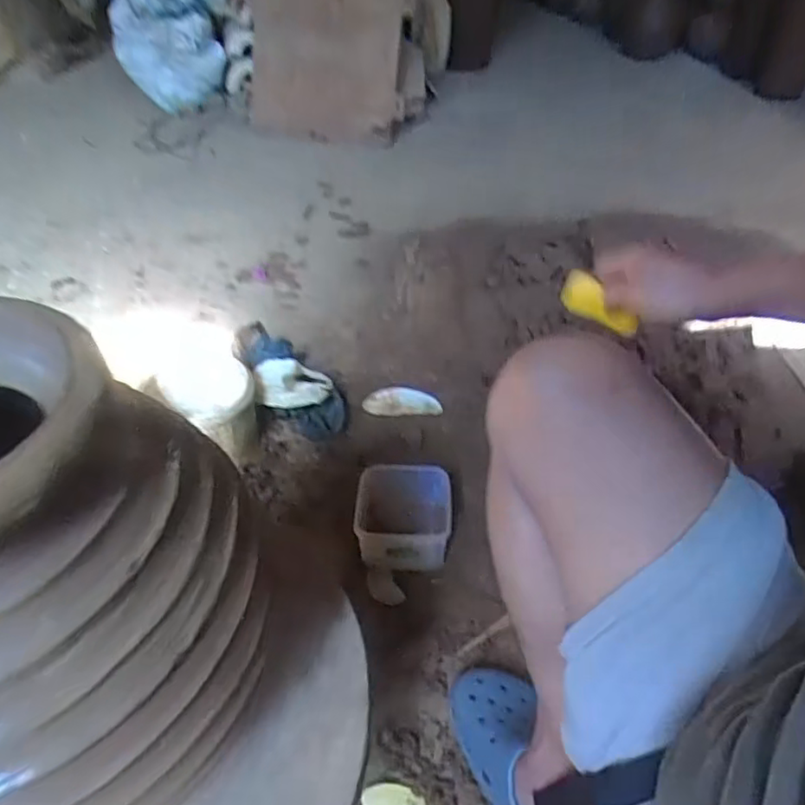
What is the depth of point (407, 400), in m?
1.125
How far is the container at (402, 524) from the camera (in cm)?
89.5
